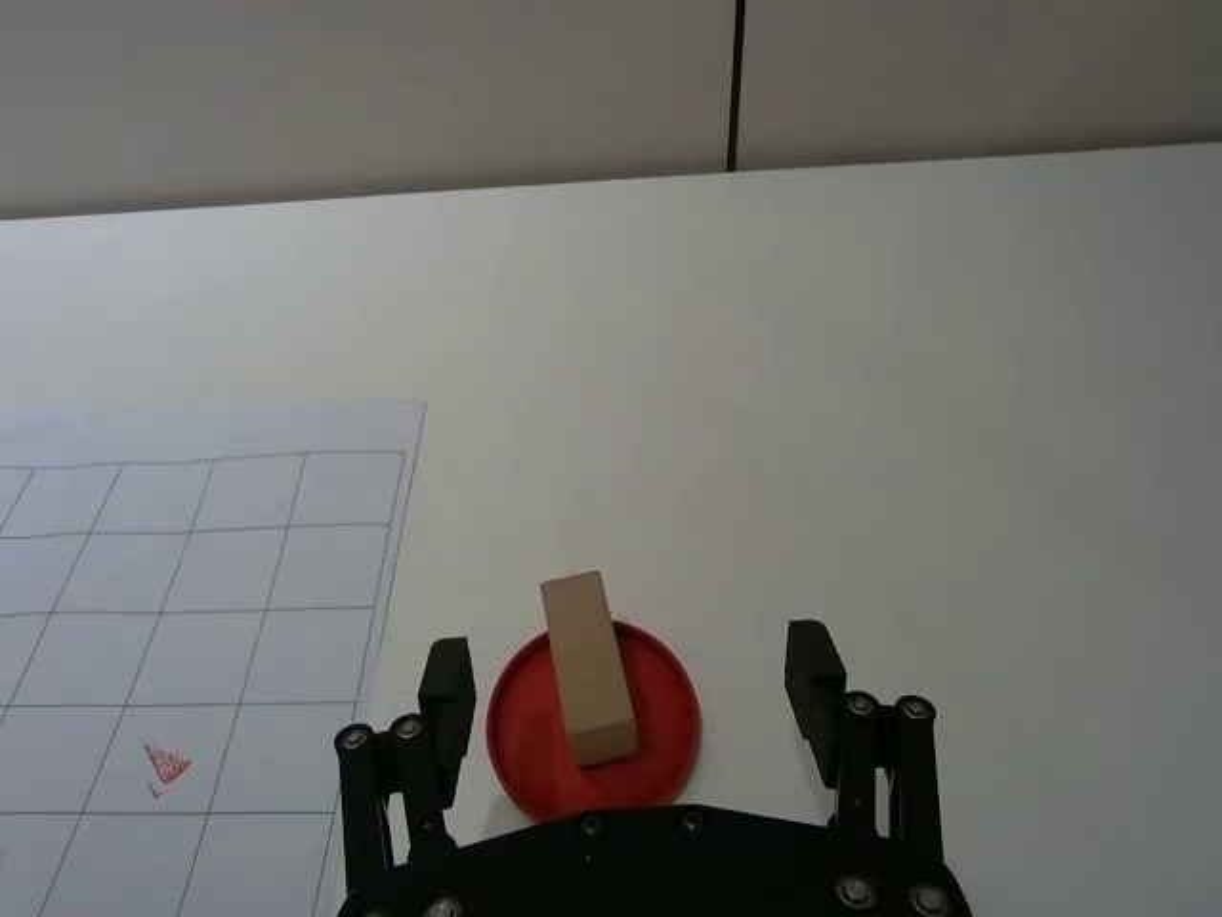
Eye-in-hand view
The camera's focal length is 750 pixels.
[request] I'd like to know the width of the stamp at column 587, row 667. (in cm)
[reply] about 1.9 cm
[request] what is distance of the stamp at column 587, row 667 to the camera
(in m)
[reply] about 0.212 m
